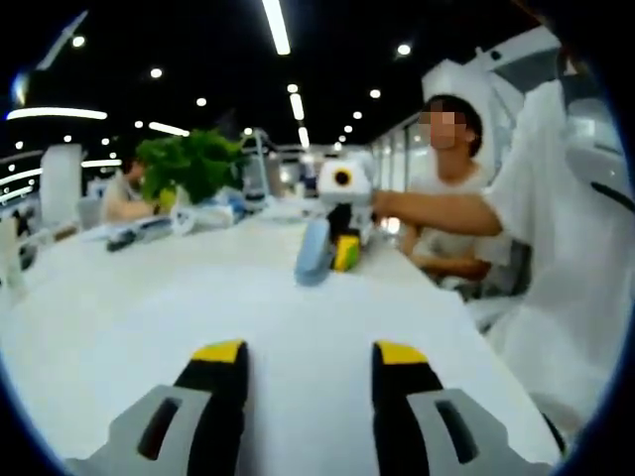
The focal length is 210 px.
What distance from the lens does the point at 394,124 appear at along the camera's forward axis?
15.189 feet

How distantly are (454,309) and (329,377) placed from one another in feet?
0.427

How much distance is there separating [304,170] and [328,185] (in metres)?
6.627

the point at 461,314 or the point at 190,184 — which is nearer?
the point at 461,314

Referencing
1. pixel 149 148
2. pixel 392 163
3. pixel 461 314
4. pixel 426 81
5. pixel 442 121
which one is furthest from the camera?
pixel 392 163

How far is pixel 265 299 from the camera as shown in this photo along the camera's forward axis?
18.1 cm

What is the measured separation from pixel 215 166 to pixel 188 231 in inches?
6.61

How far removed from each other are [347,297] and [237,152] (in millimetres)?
521

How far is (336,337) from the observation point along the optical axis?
0.135 m

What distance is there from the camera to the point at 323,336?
0.447 ft

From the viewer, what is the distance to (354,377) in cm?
10.1

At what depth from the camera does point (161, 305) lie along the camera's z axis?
15.3cm

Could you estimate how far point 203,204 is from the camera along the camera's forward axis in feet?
1.577

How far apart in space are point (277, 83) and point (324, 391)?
426.7 cm

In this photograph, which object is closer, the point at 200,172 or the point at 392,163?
the point at 200,172

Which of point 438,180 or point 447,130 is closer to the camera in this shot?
point 447,130

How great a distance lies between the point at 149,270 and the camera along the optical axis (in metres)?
0.223

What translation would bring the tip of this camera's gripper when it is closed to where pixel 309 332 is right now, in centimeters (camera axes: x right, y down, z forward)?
(-0.2, 0.9, 1.6)

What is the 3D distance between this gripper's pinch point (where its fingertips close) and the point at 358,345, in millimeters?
34

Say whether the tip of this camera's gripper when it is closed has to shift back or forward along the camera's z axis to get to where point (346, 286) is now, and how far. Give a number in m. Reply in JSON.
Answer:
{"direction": "forward", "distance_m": 0.085}

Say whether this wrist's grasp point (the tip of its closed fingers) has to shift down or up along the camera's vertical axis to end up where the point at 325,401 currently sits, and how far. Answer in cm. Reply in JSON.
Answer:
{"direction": "down", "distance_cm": 2.6}

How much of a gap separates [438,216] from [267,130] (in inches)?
239.24

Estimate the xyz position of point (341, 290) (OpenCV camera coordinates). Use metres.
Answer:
(0.025, 0.041, 0.200)

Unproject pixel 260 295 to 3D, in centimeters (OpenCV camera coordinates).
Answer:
(-5.1, 4.4, 18.8)

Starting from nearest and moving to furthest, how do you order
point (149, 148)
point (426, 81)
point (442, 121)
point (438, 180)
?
point (149, 148), point (442, 121), point (438, 180), point (426, 81)

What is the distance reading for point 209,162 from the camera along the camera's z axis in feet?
1.401

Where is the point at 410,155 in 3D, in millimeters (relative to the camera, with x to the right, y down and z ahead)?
(2218, -2165, 4296)
